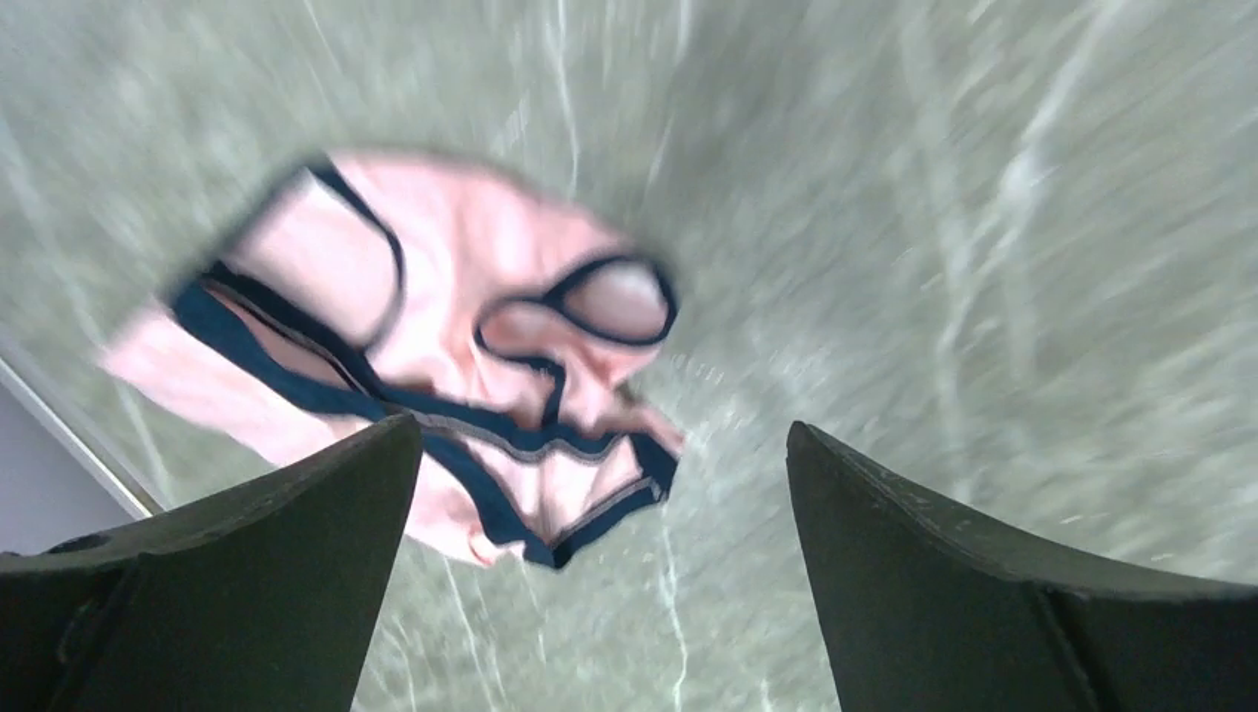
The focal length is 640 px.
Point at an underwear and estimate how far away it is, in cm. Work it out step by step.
Pixel: (430, 295)
Opposite edges: (230, 235), (675, 467)
Size in pixels = sqrt((675 - 230)^2 + (467 - 235)^2) = 502 px
True size: about 20.9 cm
Depth = focal length * true size / size in pixels = 640 * 20.9 / 502 = 26.6 cm
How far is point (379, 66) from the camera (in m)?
0.235
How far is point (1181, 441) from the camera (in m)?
0.257
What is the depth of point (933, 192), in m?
0.234
